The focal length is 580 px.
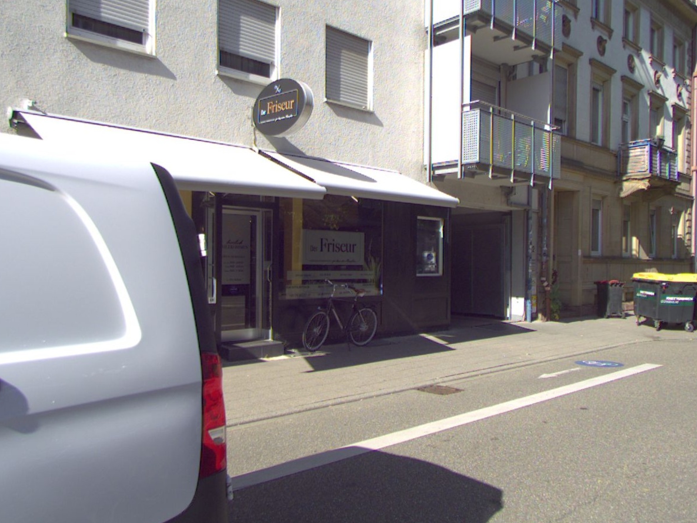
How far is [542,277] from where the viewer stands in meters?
15.7

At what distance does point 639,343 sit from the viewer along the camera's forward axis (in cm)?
1257

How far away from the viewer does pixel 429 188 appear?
10.2 m

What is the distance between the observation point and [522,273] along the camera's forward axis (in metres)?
15.3

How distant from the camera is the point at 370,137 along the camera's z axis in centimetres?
1110

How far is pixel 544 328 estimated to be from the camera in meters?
13.6

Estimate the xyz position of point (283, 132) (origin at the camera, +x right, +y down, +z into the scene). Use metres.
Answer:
(-0.97, -1.88, 8.74)

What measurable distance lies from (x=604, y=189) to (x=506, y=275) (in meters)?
5.18

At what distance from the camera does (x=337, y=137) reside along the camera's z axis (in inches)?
415

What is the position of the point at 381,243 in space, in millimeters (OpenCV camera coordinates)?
(643, -333, 11484)

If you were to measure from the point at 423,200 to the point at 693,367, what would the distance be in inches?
187

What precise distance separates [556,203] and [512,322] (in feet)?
15.5

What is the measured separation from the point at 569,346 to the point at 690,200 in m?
15.5

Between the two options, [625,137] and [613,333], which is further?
[625,137]

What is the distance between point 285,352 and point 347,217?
416 centimetres

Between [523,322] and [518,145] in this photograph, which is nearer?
[518,145]

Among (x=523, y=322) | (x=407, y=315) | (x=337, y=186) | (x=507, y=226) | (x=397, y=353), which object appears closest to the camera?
(x=337, y=186)

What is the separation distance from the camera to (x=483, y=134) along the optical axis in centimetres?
1126

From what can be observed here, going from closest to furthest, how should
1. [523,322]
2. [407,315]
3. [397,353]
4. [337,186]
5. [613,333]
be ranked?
1. [337,186]
2. [397,353]
3. [407,315]
4. [613,333]
5. [523,322]

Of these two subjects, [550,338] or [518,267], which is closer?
[550,338]

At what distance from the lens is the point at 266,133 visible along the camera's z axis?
9386 millimetres

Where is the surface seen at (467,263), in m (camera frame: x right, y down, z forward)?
(3.27, 0.06, 16.45)

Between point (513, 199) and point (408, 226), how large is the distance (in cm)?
389
